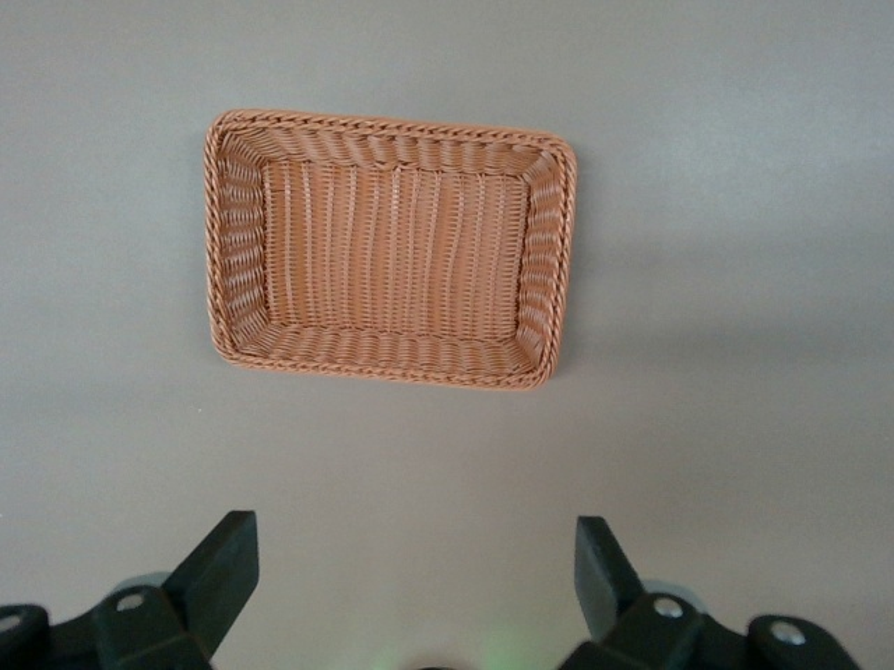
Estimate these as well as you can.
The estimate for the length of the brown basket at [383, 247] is 34.2 centimetres.
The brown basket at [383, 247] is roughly 24.1 centimetres across.
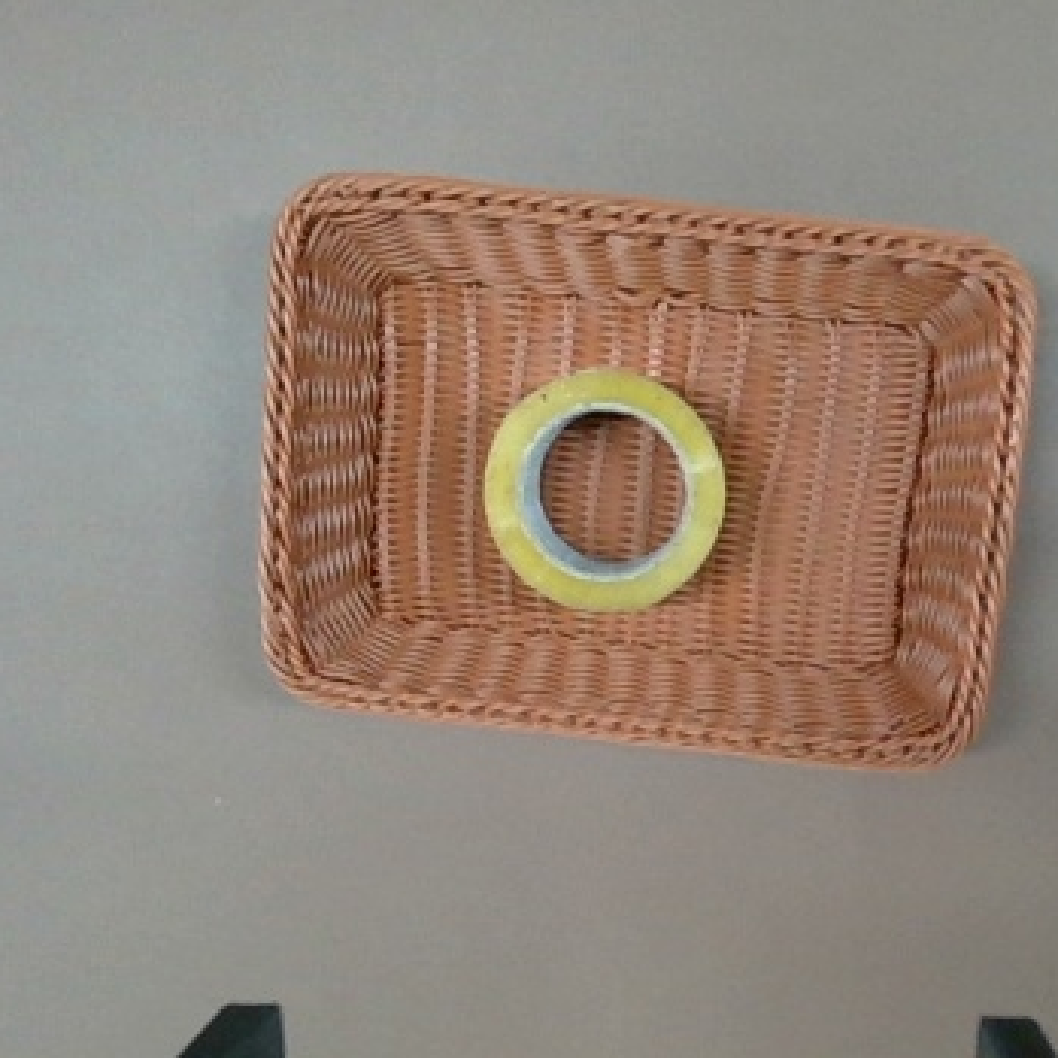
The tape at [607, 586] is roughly 11.1 centimetres across.
